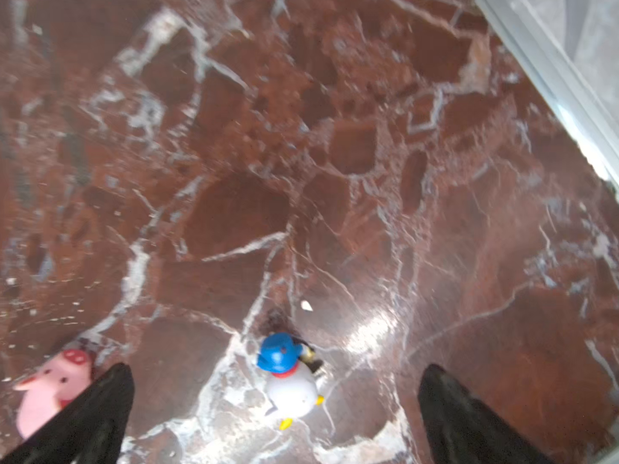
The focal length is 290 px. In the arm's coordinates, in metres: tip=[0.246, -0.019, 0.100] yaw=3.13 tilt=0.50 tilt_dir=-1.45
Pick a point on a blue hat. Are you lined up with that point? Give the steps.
Blue hat: at (278, 352)
Where the gripper would land: (279, 298)
Error right in the picture: about 0.000 m
Error up in the picture: about -0.024 m
Picture right, in the arm's axes = (cos(yaw), sin(yaw)) = (cos(3.13), sin(3.13)) = (-1.000, 0.012)
Picture up, in the arm's axes = (-sin(yaw), cos(yaw)) = (-0.012, -1.000)
Move = error right * picture right + error up * picture up = 0.000 * (-1.000, 0.012) + (-0.024) * (-0.012, -1.000) = (0.000, 0.024) m
Target = tip + move = (0.246, -0.019) + (0.000, 0.024) = (0.246, 0.005) m
Distance to move = sqrt(0.000^2 + 0.024^2) = 0.024 m
Lined up (within 0.02 m)? 0.024 >= 0.02, so no
